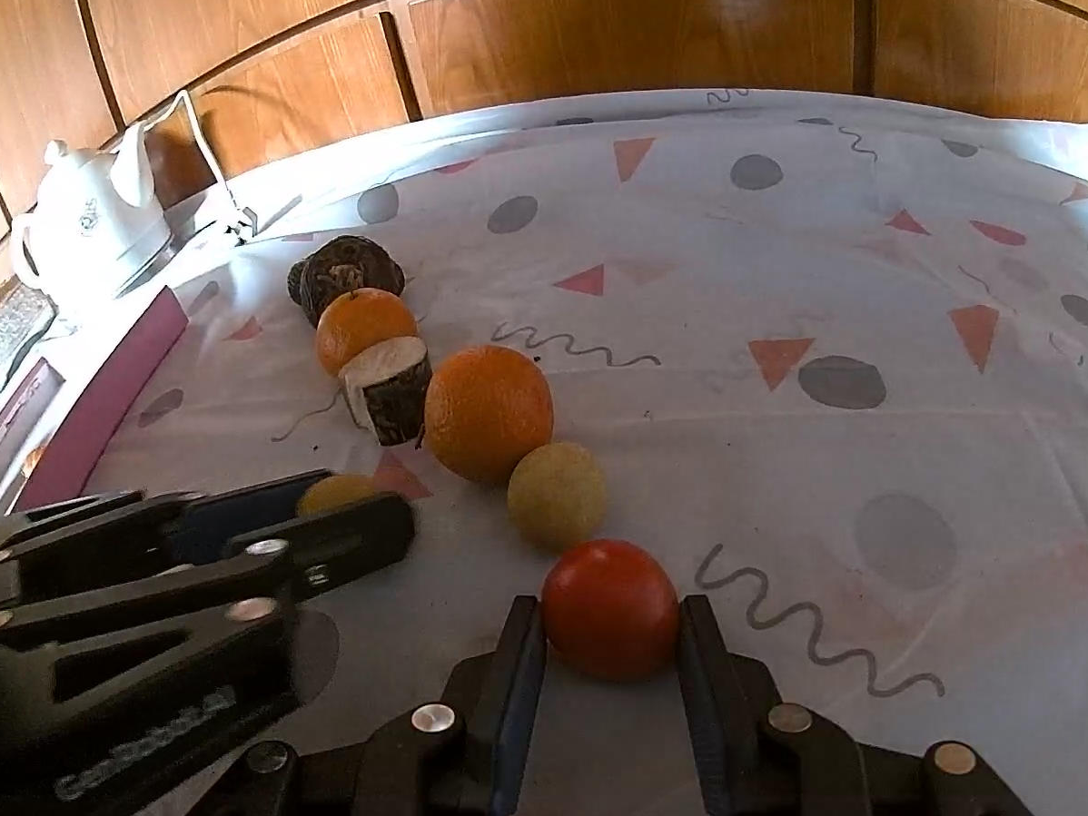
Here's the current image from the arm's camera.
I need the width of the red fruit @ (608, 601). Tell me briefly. Best guess: 1.1 inches.
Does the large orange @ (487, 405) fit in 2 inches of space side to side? yes
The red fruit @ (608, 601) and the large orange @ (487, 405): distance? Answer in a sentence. I'd say 2.5 inches.
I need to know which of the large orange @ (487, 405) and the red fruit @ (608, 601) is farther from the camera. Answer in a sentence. The large orange is further away.
